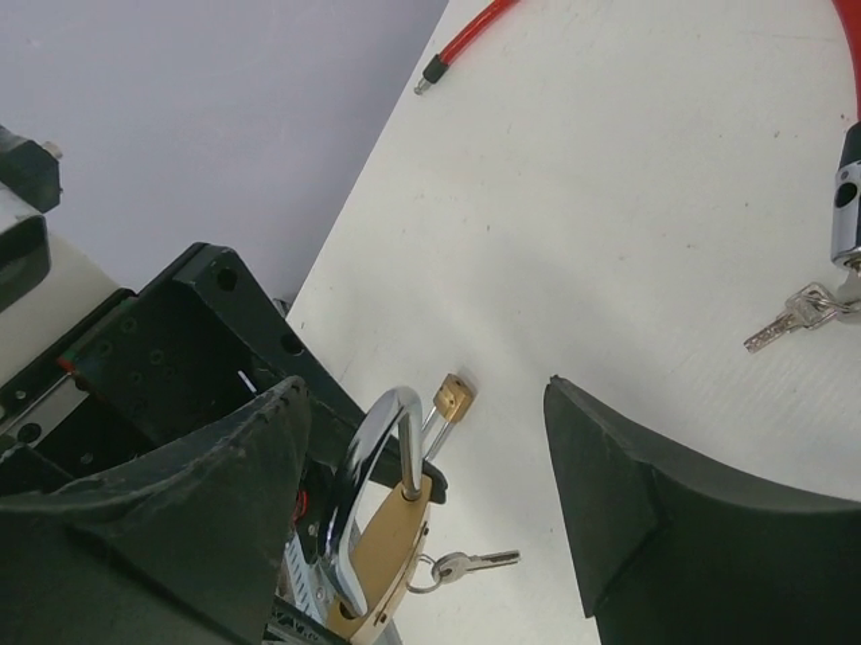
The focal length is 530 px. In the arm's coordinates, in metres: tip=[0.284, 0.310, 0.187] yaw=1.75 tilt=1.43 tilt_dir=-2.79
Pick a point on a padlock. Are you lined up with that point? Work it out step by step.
Padlock: pixel (369, 578)
Spot straight below the gripper: (707, 467)
Gap right in the picture ≈ -0.045 m
Gap up in the picture ≈ -0.048 m
Picture right, in the arm's axes = (cos(yaw), sin(yaw)) = (cos(1.75), sin(1.75)) = (-0.178, 0.984)
Picture up, in the arm's axes = (-sin(yaw), cos(yaw)) = (-0.984, -0.178)
Move = gap right * picture right + gap up * picture up = -0.045 * (-0.178, 0.984) + (-0.048) * (-0.984, -0.178) = (0.055, -0.036) m
New position = tip + move = (0.284, 0.310) + (0.055, -0.036) = (0.339, 0.274) m
Length of the move = sqrt(0.055^2 + (-0.036)^2) = 0.066 m
Lined up (within 0.02 m)? 0.066 >= 0.02, so no
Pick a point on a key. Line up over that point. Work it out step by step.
Key: pixel (811, 308)
Spot straight below the gripper: (707, 467)
Gap right in the picture ≈ 0.061 m
Gap up in the picture ≈ 0.059 m
Picture right, in the arm's axes = (cos(yaw), sin(yaw)) = (cos(1.75), sin(1.75)) = (-0.178, 0.984)
Picture up, in the arm's axes = (-sin(yaw), cos(yaw)) = (-0.984, -0.178)
Move = gap right * picture right + gap up * picture up = 0.061 * (-0.178, 0.984) + 0.059 * (-0.984, -0.178) = (-0.069, 0.050) m
New position = tip + move = (0.284, 0.310) + (-0.069, 0.050) = (0.215, 0.360) m
Length of the move = sqrt((-0.069)^2 + 0.050^2) = 0.085 m
Lined up before the move (within 0.02 m)? 0.085 >= 0.02, so no
